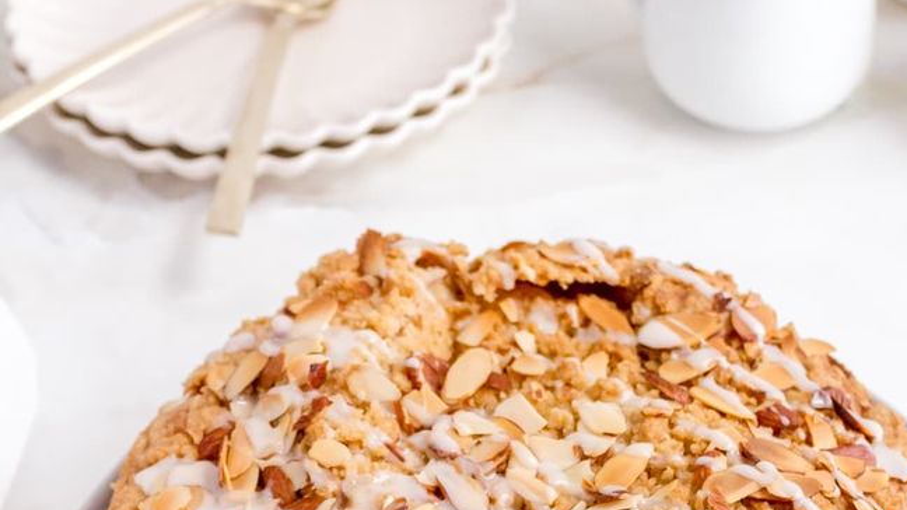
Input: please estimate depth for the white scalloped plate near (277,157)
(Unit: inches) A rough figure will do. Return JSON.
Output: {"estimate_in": 37}
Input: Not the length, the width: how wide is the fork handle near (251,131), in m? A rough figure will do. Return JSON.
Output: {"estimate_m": 0.01}
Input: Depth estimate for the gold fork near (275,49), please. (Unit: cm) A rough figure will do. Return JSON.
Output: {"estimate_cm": 97}
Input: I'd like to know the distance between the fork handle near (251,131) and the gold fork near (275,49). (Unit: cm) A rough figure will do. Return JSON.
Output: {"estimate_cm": 5}
